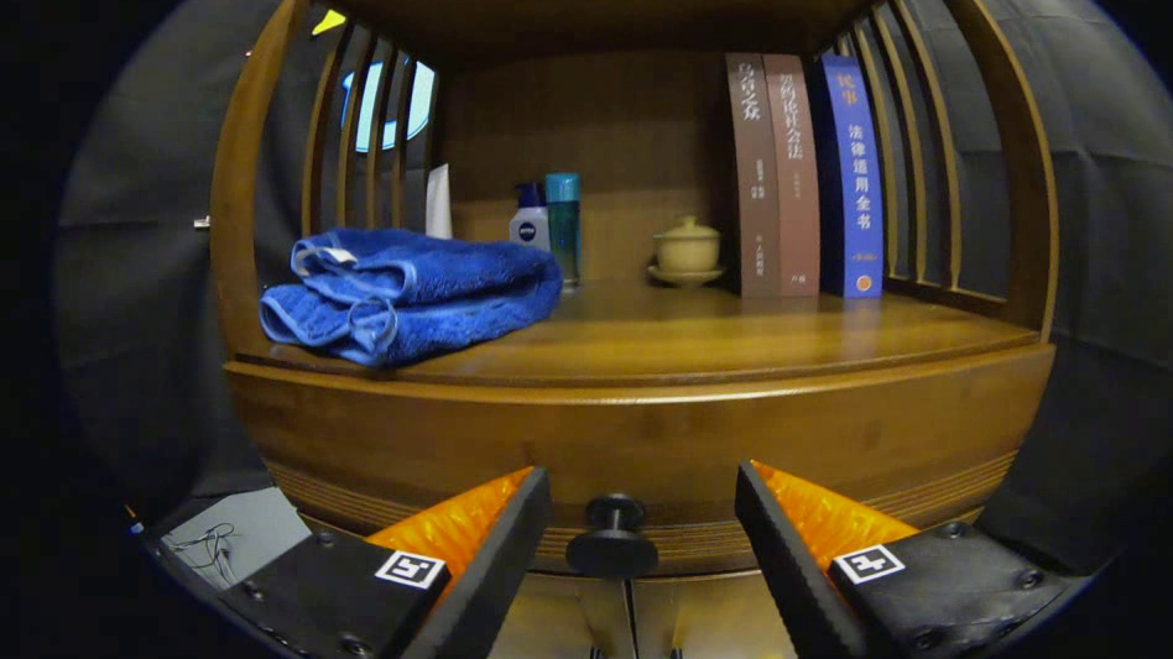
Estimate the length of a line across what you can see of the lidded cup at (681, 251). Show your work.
Actual size ≈ 6.8 cm
Edges: (653, 254), (719, 249)
Size in the image = sqrt((719 - 653)^2 + (254 - 249)^2) = 66 px
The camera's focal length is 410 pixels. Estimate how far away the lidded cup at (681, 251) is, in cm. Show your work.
Distance = focal length * actual size / size in the image = 410 * 6.8 / 66 = 42.2 cm
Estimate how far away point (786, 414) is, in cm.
15.9
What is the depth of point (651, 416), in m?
0.160
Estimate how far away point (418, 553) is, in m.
0.073
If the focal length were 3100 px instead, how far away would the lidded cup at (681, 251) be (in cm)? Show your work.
Distance = focal length * actual size / size in the image = 3100 * 6.8 / 66 = 319.4 cm
